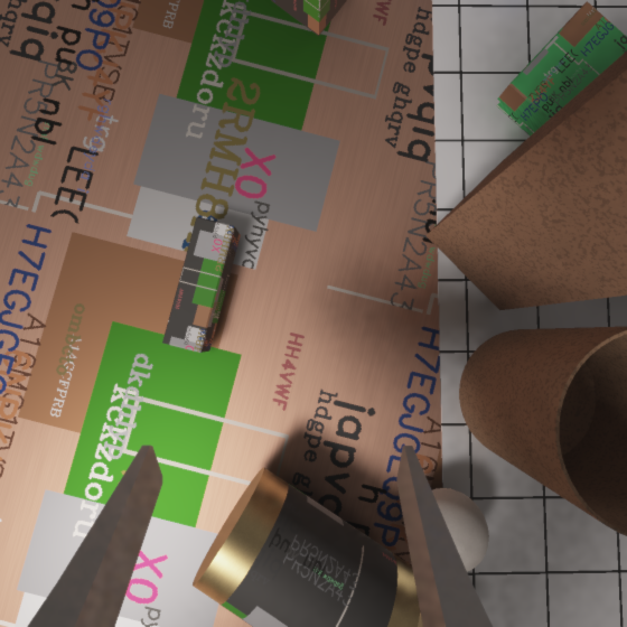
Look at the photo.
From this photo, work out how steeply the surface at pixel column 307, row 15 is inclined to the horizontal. Approx. 90°
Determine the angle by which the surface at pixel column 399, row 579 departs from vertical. Approx. 24°
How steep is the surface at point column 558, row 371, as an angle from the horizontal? Approx. 90°
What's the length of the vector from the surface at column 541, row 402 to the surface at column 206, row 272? Approx. 6.6 inches
